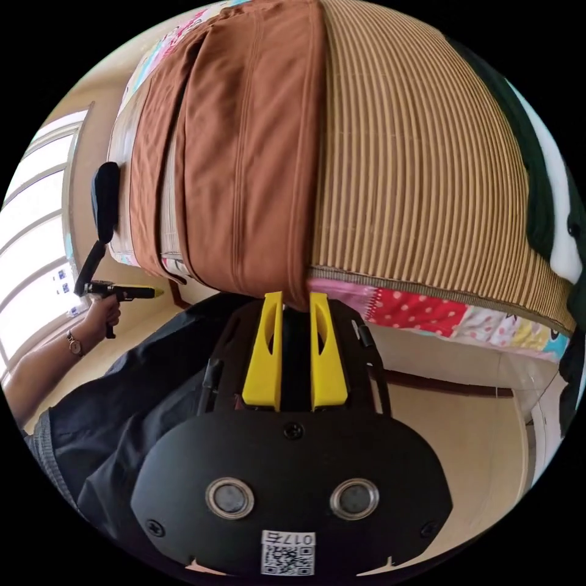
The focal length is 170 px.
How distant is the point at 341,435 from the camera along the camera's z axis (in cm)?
4.3

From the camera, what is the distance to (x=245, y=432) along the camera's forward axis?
43mm

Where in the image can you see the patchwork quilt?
(427, 315)

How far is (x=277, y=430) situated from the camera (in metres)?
0.045

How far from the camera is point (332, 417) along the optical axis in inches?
1.89

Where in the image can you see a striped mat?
(427, 159)

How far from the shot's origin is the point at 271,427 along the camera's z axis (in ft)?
0.149

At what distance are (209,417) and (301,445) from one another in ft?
0.104

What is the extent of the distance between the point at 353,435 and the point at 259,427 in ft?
0.098

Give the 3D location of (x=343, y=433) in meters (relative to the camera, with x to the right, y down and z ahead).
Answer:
(0.015, 0.041, 0.043)

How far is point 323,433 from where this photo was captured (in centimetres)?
4.4

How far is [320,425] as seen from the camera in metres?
0.046

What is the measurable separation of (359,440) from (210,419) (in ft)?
0.160

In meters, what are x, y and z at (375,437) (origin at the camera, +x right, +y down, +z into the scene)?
(0.025, 0.043, 0.041)

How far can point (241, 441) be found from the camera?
0.041 m
